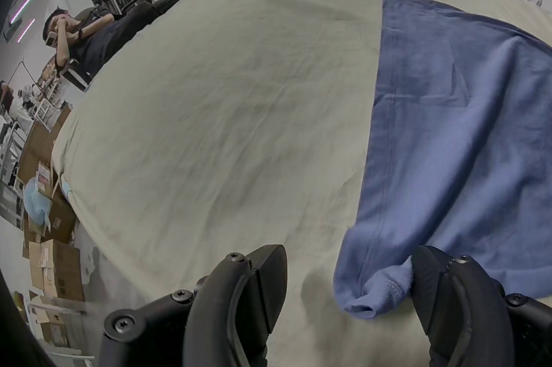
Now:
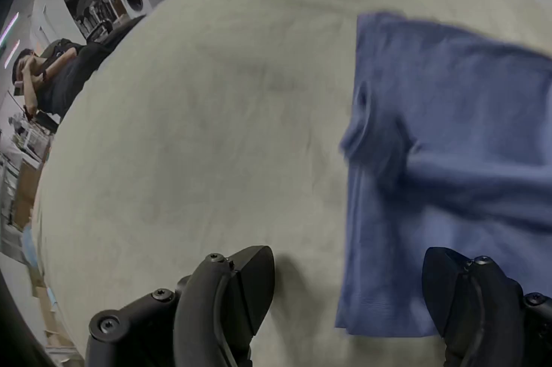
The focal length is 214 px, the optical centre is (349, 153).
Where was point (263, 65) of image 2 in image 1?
[329, 8]
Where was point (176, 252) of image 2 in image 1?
[278, 69]
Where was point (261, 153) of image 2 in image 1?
[337, 34]
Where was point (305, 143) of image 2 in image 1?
[361, 33]
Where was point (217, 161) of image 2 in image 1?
[309, 37]
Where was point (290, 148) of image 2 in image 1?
[353, 33]
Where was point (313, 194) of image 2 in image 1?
[367, 46]
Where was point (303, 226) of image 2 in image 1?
[363, 55]
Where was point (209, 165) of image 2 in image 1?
[304, 38]
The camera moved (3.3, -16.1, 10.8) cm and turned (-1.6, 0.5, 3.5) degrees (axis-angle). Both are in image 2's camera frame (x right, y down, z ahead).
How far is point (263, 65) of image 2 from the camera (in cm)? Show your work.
In image 1: (329, 8)
Lens distortion: too large to triangulate
Depth by eye ~ 18.5 cm
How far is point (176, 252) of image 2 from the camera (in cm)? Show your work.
In image 1: (278, 69)
Lens distortion: too large to triangulate
Depth by eye ~ 10.4 cm
